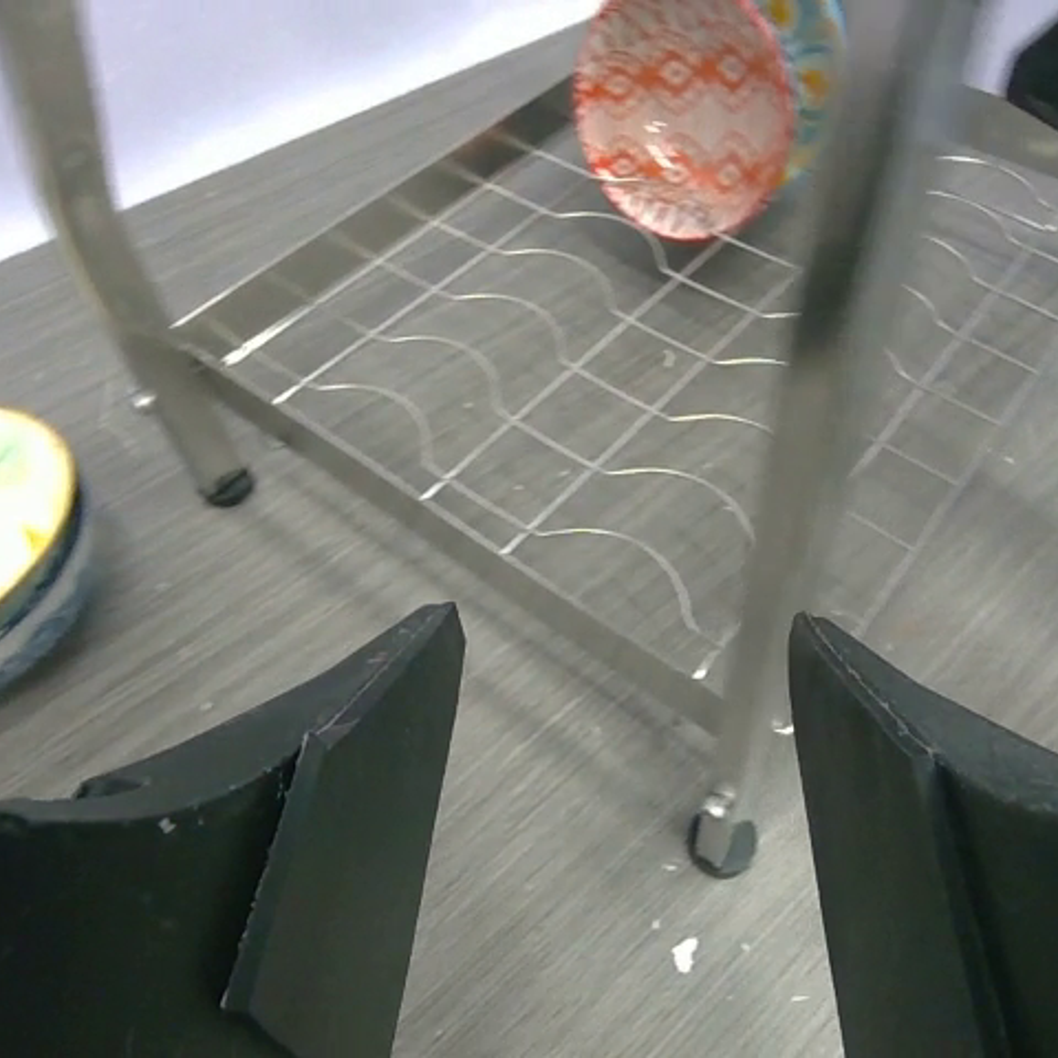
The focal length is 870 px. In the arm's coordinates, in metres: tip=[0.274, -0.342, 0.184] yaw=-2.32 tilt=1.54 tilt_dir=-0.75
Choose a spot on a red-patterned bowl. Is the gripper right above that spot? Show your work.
Red-patterned bowl: pixel (686, 100)
Spot straight below the gripper: (621, 902)
Offset right in the picture ≈ 0.026 m
Offset up in the picture ≈ 0.323 m
Picture right, in the arm's axes = (cos(yaw), sin(yaw)) = (cos(-2.32), sin(-2.32)) = (-0.681, -0.732)
Picture up, in the arm's axes = (-sin(yaw), cos(yaw)) = (0.732, -0.681)
Move = offset right · picture right + offset up · picture up = 0.026 · (-0.681, -0.732) + 0.323 · (0.732, -0.681) = (0.219, -0.239) m
Target = tip + move = (0.274, -0.342) + (0.219, -0.239) = (0.493, -0.581) m
Length of the move = √(0.219² + (-0.239)²) = 0.324 m
Lined up (within 0.02 m)? 0.324 ≥ 0.02, so no
